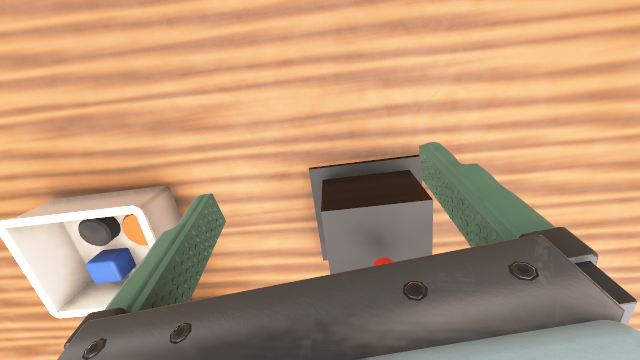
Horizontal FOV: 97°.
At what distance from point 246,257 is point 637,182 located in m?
0.675

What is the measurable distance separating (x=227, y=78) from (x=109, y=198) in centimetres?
27.6

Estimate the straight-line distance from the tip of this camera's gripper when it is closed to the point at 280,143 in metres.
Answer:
0.311

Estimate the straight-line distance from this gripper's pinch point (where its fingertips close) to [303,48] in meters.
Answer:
0.311

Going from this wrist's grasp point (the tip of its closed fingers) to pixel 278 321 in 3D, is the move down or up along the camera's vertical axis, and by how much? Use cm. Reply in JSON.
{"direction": "down", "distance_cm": 2.6}

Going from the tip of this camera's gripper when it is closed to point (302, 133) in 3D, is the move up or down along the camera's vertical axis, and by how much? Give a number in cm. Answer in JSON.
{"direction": "up", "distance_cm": 7.6}

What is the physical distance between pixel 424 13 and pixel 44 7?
51.9 cm

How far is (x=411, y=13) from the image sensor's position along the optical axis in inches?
14.93

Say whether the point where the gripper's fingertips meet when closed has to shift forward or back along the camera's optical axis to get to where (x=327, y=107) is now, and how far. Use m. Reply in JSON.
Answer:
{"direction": "forward", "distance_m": 0.275}

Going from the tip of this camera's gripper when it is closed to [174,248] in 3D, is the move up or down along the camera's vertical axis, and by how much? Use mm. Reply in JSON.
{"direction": "down", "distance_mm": 25}

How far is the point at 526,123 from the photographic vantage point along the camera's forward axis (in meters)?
0.429

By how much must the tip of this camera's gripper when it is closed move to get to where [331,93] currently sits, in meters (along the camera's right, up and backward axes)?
(0.019, 0.132, -0.268)

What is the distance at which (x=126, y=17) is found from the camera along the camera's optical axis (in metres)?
0.390

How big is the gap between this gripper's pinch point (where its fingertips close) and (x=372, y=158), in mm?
318

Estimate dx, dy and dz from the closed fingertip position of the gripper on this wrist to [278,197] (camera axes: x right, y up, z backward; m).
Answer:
(-0.070, -0.027, -0.334)

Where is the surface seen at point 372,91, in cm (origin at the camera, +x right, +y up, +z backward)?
(7.8, 13.1, -41.8)

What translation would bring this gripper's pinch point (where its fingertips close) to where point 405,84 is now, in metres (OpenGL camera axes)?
(0.127, 0.143, -0.260)

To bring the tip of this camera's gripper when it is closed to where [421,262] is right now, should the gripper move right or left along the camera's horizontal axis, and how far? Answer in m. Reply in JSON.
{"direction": "right", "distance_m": 0.024}

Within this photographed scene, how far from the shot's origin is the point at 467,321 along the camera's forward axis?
1.91 inches

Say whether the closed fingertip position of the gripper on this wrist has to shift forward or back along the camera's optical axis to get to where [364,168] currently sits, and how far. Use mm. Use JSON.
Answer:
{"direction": "forward", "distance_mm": 300}
